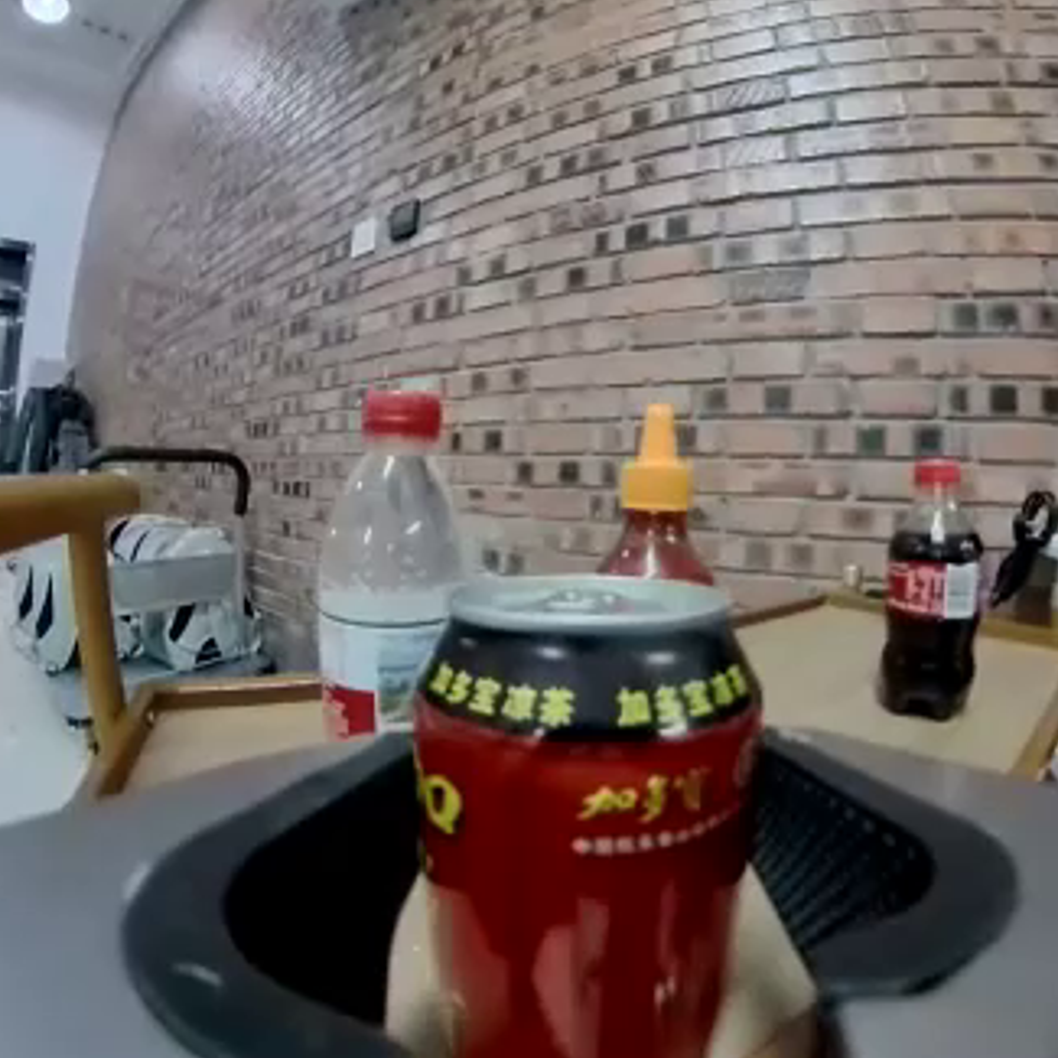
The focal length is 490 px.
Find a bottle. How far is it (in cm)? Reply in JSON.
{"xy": [395, 551], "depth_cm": 18.1}
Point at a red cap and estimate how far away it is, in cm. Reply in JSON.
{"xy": [385, 411], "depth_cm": 18.6}
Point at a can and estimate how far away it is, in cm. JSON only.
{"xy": [581, 714], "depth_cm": 7.9}
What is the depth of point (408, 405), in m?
0.186
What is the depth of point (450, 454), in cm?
101.5
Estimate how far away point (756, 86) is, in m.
0.669
